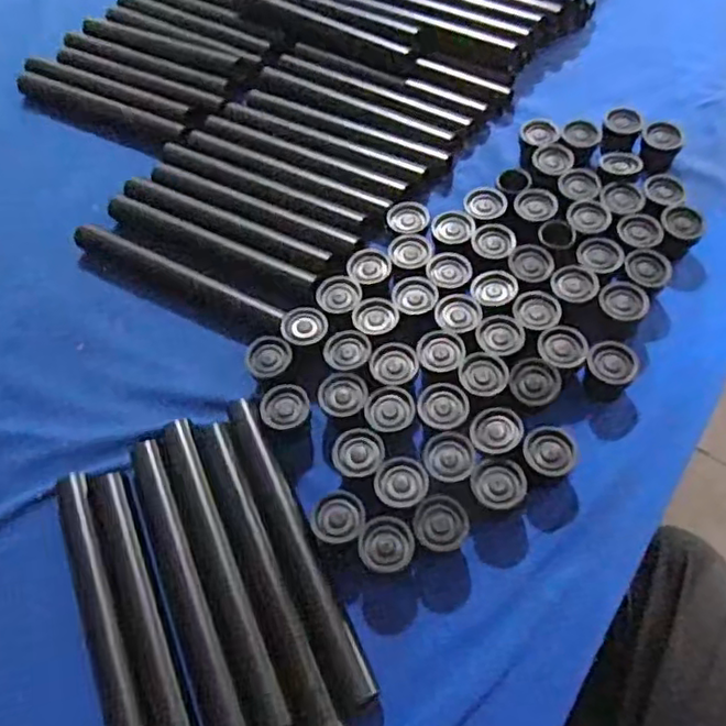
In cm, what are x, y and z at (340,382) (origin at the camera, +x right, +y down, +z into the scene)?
(-1.6, 1.4, 49.3)

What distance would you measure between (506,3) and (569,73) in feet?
0.31

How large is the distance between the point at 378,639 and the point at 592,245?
0.34 meters

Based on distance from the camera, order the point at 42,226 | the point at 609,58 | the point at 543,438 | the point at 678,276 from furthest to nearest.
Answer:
the point at 609,58
the point at 42,226
the point at 678,276
the point at 543,438

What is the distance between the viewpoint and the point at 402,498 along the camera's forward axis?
0.44 m

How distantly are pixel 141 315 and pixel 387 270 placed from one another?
21.3 cm

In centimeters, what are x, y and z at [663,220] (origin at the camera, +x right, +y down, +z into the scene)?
(24.0, -11.4, 54.2)

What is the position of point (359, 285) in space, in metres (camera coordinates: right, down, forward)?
(-0.003, -0.061, 0.536)

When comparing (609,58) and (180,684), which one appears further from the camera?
(609,58)

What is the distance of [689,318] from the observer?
52.9 cm

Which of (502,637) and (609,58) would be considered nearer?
(502,637)

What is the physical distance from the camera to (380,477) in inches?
17.81

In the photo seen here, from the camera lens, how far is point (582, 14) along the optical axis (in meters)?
0.71

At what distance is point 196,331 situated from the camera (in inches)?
21.83

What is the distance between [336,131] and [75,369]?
1.055 feet

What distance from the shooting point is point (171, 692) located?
40.6cm

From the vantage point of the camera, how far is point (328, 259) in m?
0.56

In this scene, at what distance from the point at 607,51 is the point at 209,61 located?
1.359ft

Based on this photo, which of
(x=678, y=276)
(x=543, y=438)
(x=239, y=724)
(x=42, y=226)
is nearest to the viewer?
(x=239, y=724)

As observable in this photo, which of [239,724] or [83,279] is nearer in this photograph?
[239,724]

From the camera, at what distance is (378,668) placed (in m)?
0.41

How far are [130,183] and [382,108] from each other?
24.9 cm

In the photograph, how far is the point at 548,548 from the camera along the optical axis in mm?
452
